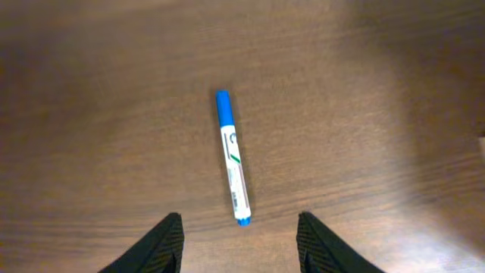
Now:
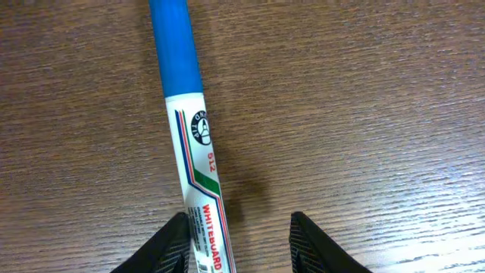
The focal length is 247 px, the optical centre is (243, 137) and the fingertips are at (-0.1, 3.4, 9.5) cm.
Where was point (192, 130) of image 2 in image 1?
[229, 139]
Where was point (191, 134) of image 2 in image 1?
[230, 140]
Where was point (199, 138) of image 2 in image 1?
[232, 142]
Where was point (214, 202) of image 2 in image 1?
[238, 166]
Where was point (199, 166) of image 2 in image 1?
[233, 151]
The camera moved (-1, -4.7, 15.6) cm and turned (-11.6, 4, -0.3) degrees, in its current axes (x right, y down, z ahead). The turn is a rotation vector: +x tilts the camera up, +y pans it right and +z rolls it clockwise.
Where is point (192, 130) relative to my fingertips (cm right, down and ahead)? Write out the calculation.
In image 1: (229, 139)
Lens distortion: small
Without the rotation = (229, 139) rotated by (11.6, -4, 0.3) degrees = (211, 88)
Shift in y = 88 - 130 = -42 px
Pixels from centre = 88 - 137 = -49 px
Depth = (focal length * move down - pixels from centre * move ahead) / shift = (247 * (-4.7) - (-49) * 15.6) / (-42) = (-1160.9 - (-764.4)) / (-42) = -396.5 / (-42) = 9.4 cm
Right of the camera = (x - centre x) * depth / focal length = (192 - 243) * 9.4 / 247 = -1.9 cm
Down from the camera = (y - centre y) * depth / focal length = (130 - 137) * 9.4 / 247 = -0.3 cm
From the fingertips = (right, down, depth) - fingertips = (-1.9, -0.3, 9.4) - (-0.1, 3.4, 9.5) = (-1.8, -3.7, -0.1) cm
Would closing now pinch that exact spot? no
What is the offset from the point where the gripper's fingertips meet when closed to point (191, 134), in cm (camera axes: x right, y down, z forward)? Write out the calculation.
In image 1: (230, 140)
Lens distortion: small
Without the rotation = (230, 140) rotated by (11.6, -4, 0.3) degrees = (212, 89)
Shift in y = 89 - 134 = -45 px
Pixels from centre = 89 - 137 = -48 px
Depth = (focal length * move down - pixels from centre * move ahead) / shift = (247 * (-4.7) - (-48) * 15.6) / (-45) = (-1160.9 - (-748.8)) / (-45) = -412.1 / (-45) = 9.2 cm
Right of the camera = (x - centre x) * depth / focal length = (191 - 243) * 9.2 / 247 = -1.9 cm
Down from the camera = (y - centre y) * depth / focal length = (134 - 137) * 9.2 / 247 = -0.1 cm
From the fingertips = (right, down, depth) - fingertips = (-1.9, -0.1, 9.2) - (-0.1, 3.4, 9.5) = (-1.8, -3.5, -0.3) cm
Would closing now pinch that exact spot? no
